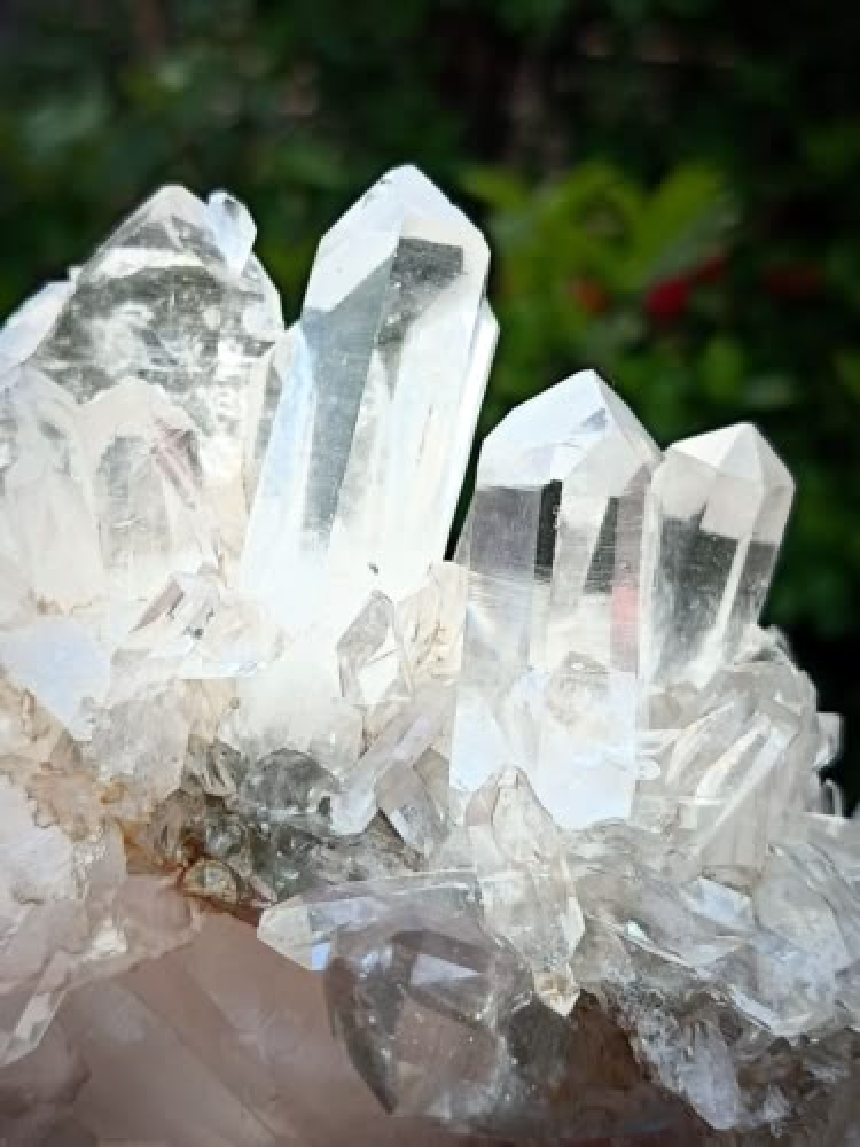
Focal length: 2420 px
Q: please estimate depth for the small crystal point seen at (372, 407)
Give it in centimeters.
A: Approximately 23.0 centimetres.
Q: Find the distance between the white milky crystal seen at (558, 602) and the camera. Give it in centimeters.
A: Approximately 22.3 centimetres.
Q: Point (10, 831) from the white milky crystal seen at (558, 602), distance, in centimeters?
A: Approximately 5.4 centimetres.
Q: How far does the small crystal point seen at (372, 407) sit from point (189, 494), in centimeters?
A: Approximately 1.9 centimetres.
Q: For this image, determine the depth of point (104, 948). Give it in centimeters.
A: Approximately 21.3 centimetres.
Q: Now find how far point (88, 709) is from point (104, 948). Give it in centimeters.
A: Approximately 2.1 centimetres.
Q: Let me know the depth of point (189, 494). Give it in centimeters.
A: Approximately 22.6 centimetres.
